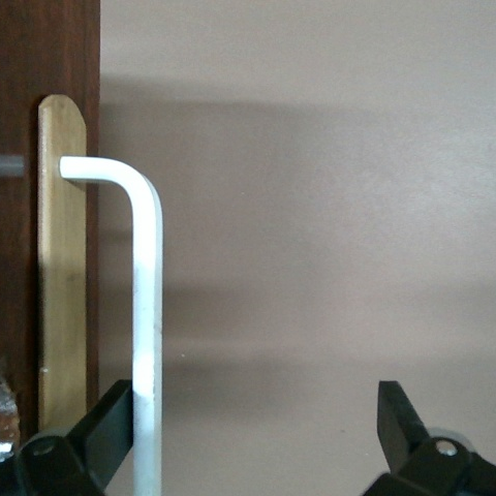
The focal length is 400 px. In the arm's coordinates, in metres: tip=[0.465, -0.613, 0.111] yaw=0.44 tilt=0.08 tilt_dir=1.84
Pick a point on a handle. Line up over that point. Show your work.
Handle: at (145, 310)
Spot straight below the gripper: (269, 337)
Error right in the picture ≈ -0.036 m
Error up in the picture ≈ 0.043 m
Picture right, in the arm's axes = (cos(yaw), sin(yaw)) = (cos(0.44), sin(0.44)) = (0.905, 0.426)
Picture up, in the arm's axes = (-sin(yaw), cos(yaw)) = (-0.426, 0.905)
Move = error right · picture right + error up · picture up = -0.036 · (0.905, 0.426) + 0.043 · (-0.426, 0.905) = (-0.051, 0.024) m
Goal = tip + move = (0.465, -0.613) + (-0.051, 0.024) = (0.414, -0.589) m
Length of the move = √((-0.051)² + 0.024²) = 0.056 m
Lined up before moving (within 0.02 m)? 0.056 ≥ 0.02, so no
